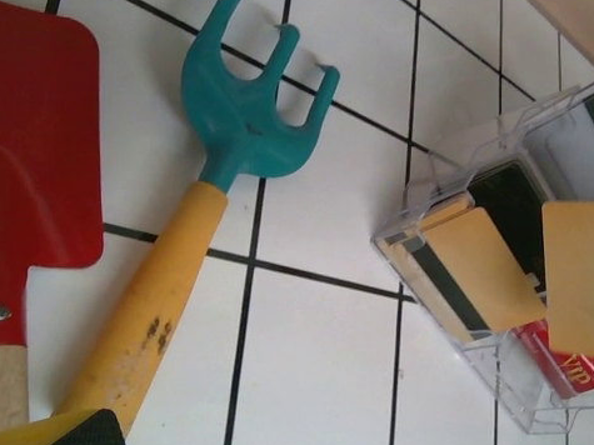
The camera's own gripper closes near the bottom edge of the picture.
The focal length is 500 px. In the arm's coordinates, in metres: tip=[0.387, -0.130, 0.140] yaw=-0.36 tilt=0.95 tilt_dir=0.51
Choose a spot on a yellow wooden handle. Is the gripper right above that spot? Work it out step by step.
Yellow wooden handle: at (119, 370)
Spot straight below the gripper: (151, 399)
Offset right in the image: about -0.012 m
Offset up in the image: about 0.010 m
Image right, in the arm's axes = (cos(yaw), sin(yaw)) = (cos(-0.36), sin(-0.36)) = (0.936, -0.352)
Image up, in the arm's axes = (-sin(yaw), cos(yaw)) = (0.352, 0.936)
Move = offset right * image right + offset up * image up = -0.012 * (0.936, -0.352) + 0.010 * (0.352, 0.936) = (-0.008, 0.014) m
Goal = tip + move = (0.387, -0.130) + (-0.008, 0.014) = (0.379, -0.116) m
Distance to move = sqrt((-0.008)^2 + 0.014^2) = 0.016 m
Lined up (within 0.02 m)? 0.016 < 0.02, so yes
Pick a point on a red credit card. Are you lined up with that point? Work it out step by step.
Red credit card: at (572, 373)
Spot straight below the gripper: (151, 399)
Offset right in the image: about 0.272 m
Offset up in the image: about 0.006 m
Image right, in the arm's axes = (cos(yaw), sin(yaw)) = (cos(-0.36), sin(-0.36)) = (0.936, -0.352)
Image up, in the arm's axes = (-sin(yaw), cos(yaw)) = (0.352, 0.936)
Move = offset right * image right + offset up * image up = 0.272 * (0.936, -0.352) + 0.006 * (0.352, 0.936) = (0.257, -0.090) m
Goal = tip + move = (0.387, -0.130) + (0.257, -0.090) = (0.644, -0.220) m
Distance to move = sqrt(0.257^2 + (-0.090)^2) = 0.272 m
Lined up (within 0.02 m)? 0.272 >= 0.02, so no
